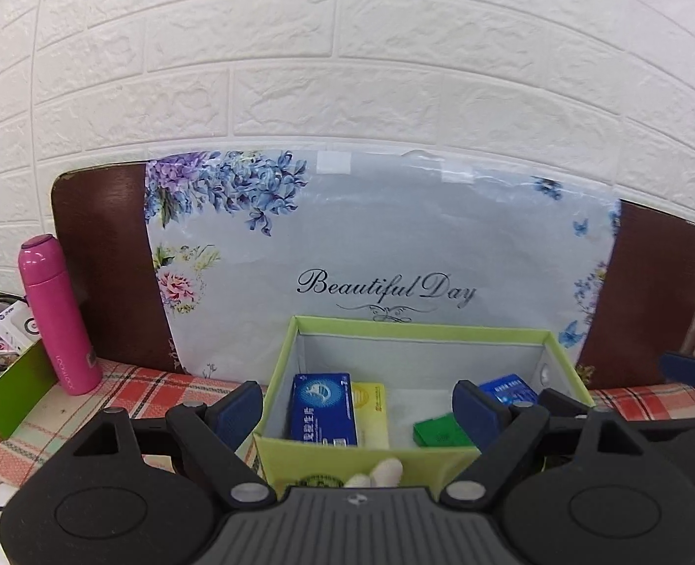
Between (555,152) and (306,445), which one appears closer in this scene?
(306,445)

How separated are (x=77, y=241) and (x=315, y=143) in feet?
1.013

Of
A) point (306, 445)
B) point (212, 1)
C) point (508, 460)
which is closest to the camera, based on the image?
point (508, 460)

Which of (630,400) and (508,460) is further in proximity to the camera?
(630,400)

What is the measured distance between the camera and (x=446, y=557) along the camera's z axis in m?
0.042

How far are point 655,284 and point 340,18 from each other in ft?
1.464

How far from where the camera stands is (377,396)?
14.19 inches

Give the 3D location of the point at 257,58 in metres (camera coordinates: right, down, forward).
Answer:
(-0.083, -0.205, 0.282)

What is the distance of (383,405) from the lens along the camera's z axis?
35.0cm

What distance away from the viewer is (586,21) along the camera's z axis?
234 millimetres

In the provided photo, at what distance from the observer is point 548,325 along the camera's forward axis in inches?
13.89

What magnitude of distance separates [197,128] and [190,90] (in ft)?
0.134

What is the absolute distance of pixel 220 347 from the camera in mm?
391

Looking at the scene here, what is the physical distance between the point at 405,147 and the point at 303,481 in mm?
291

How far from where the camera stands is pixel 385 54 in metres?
0.276

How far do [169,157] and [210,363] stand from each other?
0.774 feet

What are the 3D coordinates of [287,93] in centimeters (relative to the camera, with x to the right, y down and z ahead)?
(-5.5, -17.1, 29.7)

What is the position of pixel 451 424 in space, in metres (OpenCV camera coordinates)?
(0.098, 0.133, 0.316)

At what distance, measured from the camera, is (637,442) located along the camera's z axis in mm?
59

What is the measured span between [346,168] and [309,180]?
1.31 inches

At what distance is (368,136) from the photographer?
0.310 meters

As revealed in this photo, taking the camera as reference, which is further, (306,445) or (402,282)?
(402,282)

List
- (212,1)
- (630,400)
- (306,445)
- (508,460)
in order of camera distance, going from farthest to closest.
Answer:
(630,400) → (212,1) → (306,445) → (508,460)
